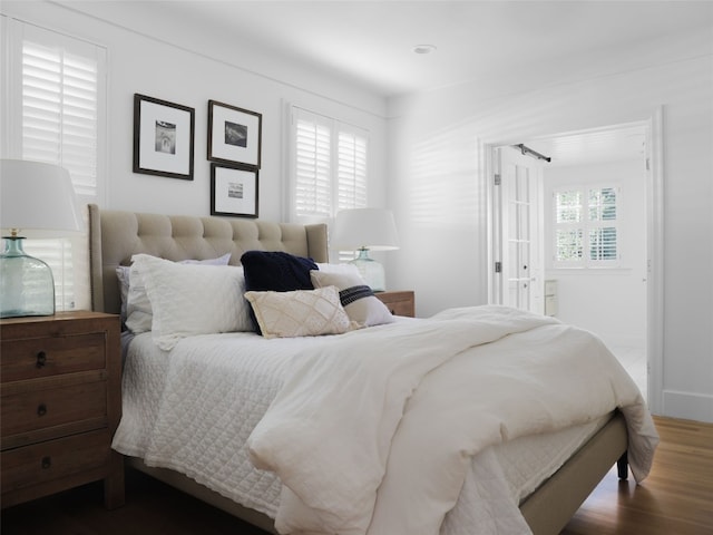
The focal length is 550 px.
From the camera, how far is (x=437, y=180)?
183 inches

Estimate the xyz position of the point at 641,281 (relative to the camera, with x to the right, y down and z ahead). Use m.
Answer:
(3.57, 0.17, 6.91)

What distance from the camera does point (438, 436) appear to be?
1387 millimetres

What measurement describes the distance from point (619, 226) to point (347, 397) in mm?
6573

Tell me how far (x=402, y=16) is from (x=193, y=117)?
4.59 feet

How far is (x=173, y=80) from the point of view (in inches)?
129

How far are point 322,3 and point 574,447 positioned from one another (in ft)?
8.59

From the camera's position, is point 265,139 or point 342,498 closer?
point 342,498

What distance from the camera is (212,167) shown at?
11.4ft

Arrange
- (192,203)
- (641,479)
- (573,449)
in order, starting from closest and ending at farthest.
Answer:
(573,449) < (641,479) < (192,203)

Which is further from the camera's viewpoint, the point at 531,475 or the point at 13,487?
the point at 13,487

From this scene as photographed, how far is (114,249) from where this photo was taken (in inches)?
110

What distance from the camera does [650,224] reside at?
3705 mm

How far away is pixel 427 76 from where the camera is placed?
434cm

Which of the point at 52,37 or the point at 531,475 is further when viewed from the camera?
the point at 52,37

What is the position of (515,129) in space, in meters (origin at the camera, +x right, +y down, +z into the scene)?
(1.22, -1.06, 4.25)

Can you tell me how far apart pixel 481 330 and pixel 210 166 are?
7.24 feet

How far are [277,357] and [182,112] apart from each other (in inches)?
78.5

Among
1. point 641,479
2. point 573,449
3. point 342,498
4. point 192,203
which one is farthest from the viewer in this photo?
point 192,203

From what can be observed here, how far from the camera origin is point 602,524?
2.17 metres

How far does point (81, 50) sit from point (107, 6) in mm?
315

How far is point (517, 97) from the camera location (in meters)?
4.23

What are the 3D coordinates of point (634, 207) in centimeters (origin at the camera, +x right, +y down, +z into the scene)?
(350, -75, 695)
